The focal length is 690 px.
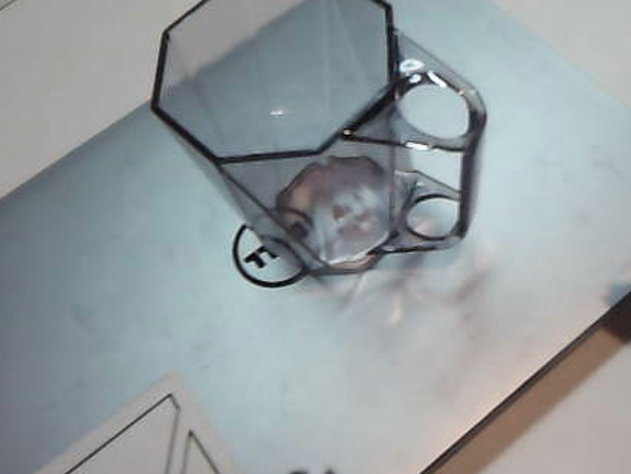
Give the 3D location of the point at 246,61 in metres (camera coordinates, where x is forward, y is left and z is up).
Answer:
(0.256, 0.025, 0.064)

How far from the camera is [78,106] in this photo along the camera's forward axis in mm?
399

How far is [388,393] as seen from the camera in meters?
0.268

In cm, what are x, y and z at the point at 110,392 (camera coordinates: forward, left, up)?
(29.4, 8.3, -6.3)

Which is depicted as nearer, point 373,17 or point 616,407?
point 373,17

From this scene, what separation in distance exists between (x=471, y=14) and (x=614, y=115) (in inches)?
3.58

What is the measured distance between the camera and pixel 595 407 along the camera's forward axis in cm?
26.6

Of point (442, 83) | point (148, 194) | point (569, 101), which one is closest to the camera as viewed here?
point (442, 83)

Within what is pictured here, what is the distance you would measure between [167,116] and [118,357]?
12.5cm

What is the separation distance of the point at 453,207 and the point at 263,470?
0.131 meters

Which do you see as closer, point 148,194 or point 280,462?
point 280,462

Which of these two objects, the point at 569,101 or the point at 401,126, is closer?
the point at 401,126

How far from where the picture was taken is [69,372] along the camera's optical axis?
0.303 m

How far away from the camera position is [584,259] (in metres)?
0.274

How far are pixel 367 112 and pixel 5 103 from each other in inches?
11.31

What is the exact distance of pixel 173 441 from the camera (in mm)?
279

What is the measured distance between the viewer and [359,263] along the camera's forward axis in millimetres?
294

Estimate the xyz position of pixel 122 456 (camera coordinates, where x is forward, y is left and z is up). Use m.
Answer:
(0.281, 0.074, -0.085)

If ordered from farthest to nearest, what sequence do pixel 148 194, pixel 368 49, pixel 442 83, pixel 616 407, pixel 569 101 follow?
1. pixel 148 194
2. pixel 569 101
3. pixel 616 407
4. pixel 368 49
5. pixel 442 83

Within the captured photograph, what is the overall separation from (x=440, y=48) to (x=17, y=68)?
0.820 feet

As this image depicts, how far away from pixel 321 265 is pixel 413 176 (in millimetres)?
56

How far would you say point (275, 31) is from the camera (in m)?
0.251

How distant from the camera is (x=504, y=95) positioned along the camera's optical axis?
0.316 m
